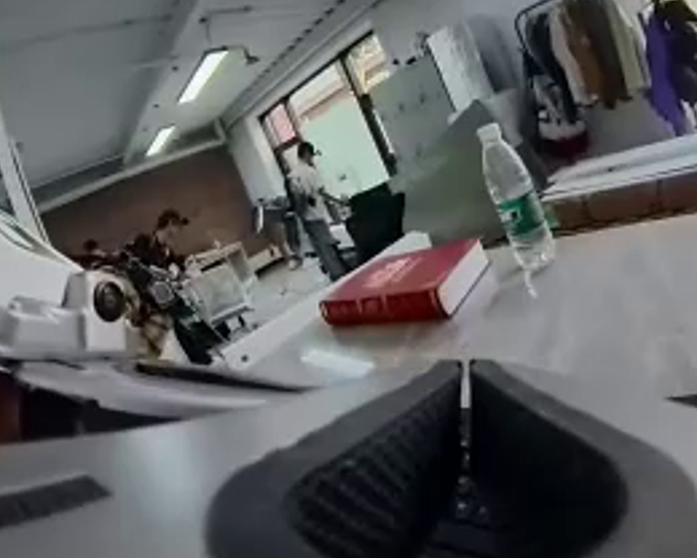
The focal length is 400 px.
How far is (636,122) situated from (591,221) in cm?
99.4

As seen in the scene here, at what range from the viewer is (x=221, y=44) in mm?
3804

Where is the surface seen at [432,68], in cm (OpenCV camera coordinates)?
(65.6, -175.1, 302.3)

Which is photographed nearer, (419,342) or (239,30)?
(419,342)

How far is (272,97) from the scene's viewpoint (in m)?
5.19

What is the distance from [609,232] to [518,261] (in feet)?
0.50

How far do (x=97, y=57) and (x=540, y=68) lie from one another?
3691mm

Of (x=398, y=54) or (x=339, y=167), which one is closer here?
(x=398, y=54)

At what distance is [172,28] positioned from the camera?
9.434 feet

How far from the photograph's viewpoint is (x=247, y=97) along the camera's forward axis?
5247 millimetres

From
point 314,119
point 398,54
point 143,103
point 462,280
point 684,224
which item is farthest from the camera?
point 314,119

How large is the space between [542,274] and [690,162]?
5.600ft

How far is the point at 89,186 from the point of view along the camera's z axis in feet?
17.59

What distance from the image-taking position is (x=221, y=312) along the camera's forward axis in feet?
14.62

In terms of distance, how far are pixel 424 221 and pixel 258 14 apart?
258.0 centimetres

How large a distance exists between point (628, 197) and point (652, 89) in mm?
927

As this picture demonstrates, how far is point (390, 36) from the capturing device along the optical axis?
140.08 inches

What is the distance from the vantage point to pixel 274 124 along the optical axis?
17.281 ft

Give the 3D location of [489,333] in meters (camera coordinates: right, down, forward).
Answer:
(0.168, 0.073, 0.488)

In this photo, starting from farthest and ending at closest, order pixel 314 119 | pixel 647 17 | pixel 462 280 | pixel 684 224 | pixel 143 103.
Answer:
pixel 314 119 > pixel 143 103 > pixel 647 17 > pixel 462 280 > pixel 684 224

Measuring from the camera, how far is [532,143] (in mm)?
2734

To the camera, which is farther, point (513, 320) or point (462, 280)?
point (462, 280)

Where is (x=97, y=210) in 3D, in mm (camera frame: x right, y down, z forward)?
(-3566, -773, 5570)
